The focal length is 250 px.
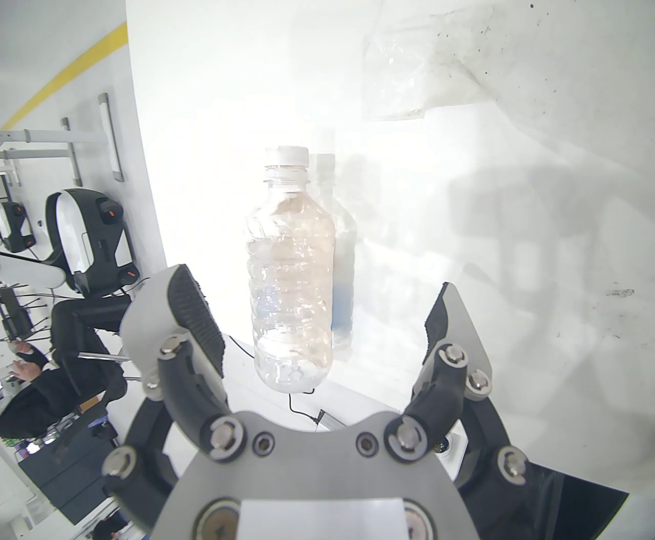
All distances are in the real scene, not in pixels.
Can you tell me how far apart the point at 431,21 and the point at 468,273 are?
14.6cm

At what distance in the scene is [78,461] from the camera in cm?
278.5

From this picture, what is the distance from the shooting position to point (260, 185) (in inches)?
8.44

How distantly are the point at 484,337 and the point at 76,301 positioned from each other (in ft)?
6.129

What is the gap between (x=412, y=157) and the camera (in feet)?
0.492

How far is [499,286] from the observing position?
14.9 centimetres

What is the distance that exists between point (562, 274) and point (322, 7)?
219 mm

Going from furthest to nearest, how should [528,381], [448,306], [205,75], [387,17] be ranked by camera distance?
[205,75]
[528,381]
[387,17]
[448,306]

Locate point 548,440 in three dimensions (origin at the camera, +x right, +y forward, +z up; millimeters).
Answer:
(166, 160, -122)

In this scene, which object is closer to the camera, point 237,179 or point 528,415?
point 528,415

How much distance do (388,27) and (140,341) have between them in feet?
0.660

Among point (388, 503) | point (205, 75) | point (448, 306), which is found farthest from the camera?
point (205, 75)

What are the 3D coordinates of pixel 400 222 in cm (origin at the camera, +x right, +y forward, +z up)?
(5.6, 16.6, 3.4)

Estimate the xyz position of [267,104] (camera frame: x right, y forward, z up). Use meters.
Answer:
(-0.040, 0.186, 0.130)

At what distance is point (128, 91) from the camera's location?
1.138 m

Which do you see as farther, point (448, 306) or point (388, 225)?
point (388, 225)

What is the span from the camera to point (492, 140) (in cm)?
12.7

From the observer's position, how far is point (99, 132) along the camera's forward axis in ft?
4.386

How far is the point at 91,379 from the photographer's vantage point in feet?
4.045

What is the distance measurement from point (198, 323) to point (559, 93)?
0.654 feet

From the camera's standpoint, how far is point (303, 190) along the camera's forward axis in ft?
0.555

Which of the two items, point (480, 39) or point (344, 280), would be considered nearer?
point (480, 39)

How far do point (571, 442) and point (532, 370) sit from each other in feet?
0.219
